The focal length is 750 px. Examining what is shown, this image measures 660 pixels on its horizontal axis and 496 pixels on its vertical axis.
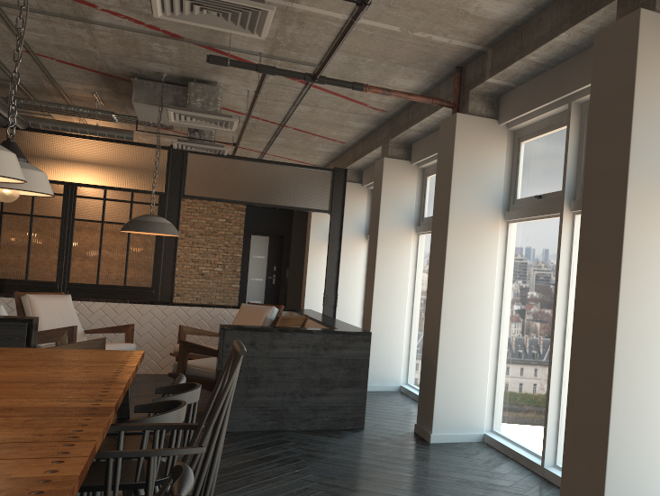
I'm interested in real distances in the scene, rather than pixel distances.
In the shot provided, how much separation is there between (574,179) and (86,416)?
344 cm

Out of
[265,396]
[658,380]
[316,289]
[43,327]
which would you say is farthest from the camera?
[316,289]

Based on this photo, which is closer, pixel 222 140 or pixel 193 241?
pixel 222 140

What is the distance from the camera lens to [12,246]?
37.0ft

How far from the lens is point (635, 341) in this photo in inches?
131

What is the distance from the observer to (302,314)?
30.0ft

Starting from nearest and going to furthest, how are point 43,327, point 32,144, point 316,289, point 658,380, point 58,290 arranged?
1. point 658,380
2. point 43,327
3. point 32,144
4. point 58,290
5. point 316,289

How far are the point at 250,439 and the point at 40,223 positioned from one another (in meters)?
6.23

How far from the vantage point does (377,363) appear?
347 inches

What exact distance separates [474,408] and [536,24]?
3062mm

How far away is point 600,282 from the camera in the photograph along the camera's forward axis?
3510 millimetres

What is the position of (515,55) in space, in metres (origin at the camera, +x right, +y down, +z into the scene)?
(1.26, -1.36, 5.22)

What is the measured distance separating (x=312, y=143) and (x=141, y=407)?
8.08 metres

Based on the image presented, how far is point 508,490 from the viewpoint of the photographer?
462cm

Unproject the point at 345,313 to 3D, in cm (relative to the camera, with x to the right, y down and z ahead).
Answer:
(24, 97, 1161)

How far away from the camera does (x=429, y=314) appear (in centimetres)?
637

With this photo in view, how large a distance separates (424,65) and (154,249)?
20.0ft

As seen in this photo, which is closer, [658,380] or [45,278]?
[658,380]

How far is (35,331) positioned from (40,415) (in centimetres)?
382

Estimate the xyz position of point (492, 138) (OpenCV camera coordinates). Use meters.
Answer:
(1.30, -0.92, 6.17)

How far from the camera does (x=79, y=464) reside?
6.84 ft

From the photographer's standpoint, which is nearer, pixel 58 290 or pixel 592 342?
pixel 592 342

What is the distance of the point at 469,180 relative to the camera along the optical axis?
6128 mm
